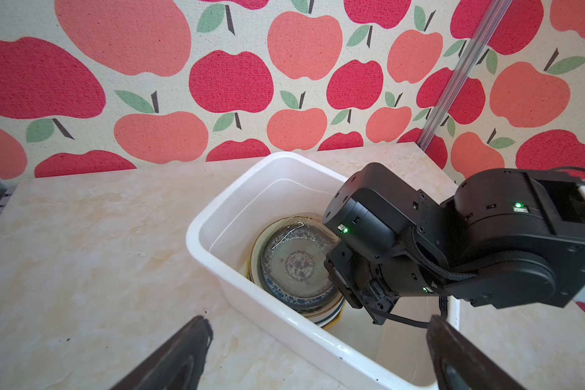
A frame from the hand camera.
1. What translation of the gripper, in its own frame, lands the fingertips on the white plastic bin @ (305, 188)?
17 millimetres left, then 90 millimetres down, then 328 millimetres forward
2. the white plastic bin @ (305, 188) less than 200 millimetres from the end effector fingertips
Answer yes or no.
No
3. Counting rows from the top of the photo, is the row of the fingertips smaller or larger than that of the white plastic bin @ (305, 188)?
Larger
